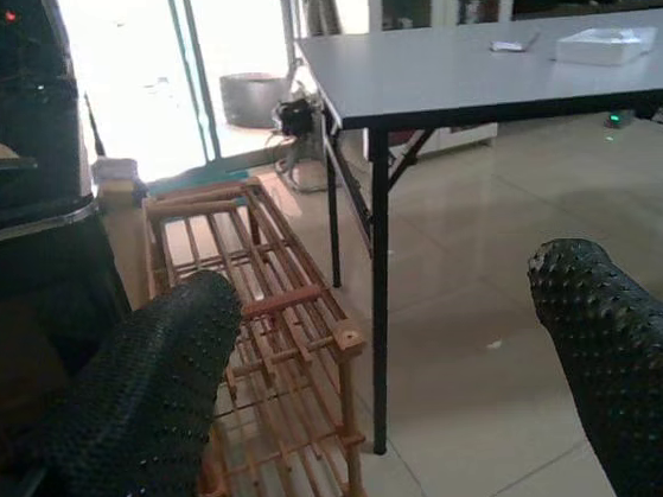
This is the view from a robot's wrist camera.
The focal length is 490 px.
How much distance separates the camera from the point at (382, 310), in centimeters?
79.6 cm
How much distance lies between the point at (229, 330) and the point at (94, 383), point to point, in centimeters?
3.6 cm
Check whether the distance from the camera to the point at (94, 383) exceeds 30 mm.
yes
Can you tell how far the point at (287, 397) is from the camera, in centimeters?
106.9 cm
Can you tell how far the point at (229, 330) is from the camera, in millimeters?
98 mm
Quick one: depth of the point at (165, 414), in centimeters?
6.8 cm
